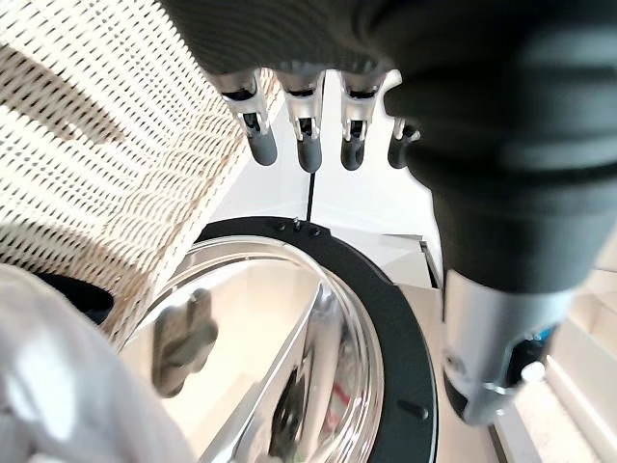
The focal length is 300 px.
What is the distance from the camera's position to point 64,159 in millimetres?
213

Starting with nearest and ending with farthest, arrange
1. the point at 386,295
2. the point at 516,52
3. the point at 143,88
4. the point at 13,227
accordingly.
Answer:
the point at 516,52 < the point at 13,227 < the point at 143,88 < the point at 386,295

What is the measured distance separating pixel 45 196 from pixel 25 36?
0.319 feet

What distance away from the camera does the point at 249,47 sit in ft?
0.233

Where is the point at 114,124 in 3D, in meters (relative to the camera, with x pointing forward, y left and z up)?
(0.234, 0.155, 0.096)

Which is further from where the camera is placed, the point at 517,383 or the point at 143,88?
the point at 143,88

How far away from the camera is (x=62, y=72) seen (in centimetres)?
19.4

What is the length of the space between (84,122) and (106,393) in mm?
186

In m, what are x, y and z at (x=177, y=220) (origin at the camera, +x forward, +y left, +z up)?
(0.254, 0.115, 0.024)

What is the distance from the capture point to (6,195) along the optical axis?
189 millimetres

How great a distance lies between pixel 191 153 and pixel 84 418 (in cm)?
21.3

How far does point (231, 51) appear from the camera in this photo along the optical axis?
7.4 cm

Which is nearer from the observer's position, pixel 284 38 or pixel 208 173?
pixel 284 38

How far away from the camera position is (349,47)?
6.3 cm

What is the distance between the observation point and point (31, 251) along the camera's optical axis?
8.36 inches

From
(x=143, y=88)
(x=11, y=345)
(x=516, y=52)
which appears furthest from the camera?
(x=143, y=88)

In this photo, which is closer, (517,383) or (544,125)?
(544,125)

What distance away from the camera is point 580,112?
0.143ft

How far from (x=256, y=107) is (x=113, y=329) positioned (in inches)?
7.74

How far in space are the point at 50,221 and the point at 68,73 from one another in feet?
0.334

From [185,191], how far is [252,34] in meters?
0.218

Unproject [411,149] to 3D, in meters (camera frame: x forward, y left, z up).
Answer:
(0.064, -0.020, 0.021)

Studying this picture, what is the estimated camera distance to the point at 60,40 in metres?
0.188
